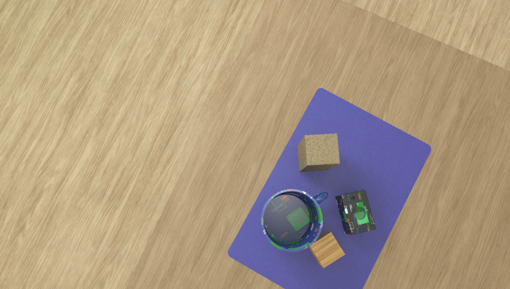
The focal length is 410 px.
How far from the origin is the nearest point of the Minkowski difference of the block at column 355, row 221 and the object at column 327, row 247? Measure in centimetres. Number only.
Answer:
2.4
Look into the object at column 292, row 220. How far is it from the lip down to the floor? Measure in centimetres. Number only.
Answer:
10.9
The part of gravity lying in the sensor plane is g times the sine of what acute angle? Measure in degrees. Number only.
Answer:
9
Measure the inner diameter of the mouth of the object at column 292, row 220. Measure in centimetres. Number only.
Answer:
8.3
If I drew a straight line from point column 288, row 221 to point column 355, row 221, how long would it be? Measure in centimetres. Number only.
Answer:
11.3
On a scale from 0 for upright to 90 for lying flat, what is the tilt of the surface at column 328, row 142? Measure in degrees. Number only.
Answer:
90
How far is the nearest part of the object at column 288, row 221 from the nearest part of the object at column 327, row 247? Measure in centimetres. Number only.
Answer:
1.1
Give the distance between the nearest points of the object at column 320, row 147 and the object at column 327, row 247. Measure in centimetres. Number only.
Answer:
10.3
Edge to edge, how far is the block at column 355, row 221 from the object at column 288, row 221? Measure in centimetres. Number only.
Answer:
2.5
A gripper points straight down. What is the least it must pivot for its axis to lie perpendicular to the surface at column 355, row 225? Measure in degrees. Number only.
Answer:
0
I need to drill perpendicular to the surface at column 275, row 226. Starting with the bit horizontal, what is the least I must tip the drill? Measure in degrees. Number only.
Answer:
90
